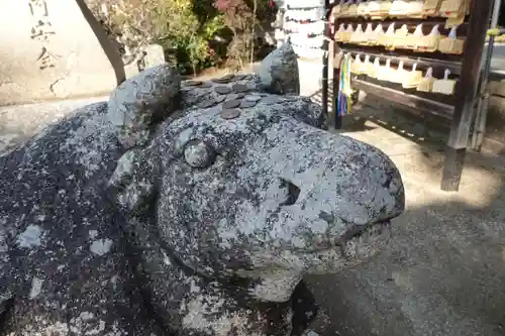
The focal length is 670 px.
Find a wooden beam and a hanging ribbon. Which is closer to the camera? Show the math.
Wooden beam: pixel (405, 99), depth ~ 399.1 cm
Hanging ribbon: pixel (344, 87), depth ~ 467.3 cm
Depths: 399.1 < 467.3
Closer to the camera: wooden beam
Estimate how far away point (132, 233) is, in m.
1.590
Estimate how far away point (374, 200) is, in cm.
141.2
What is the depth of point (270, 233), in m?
1.444
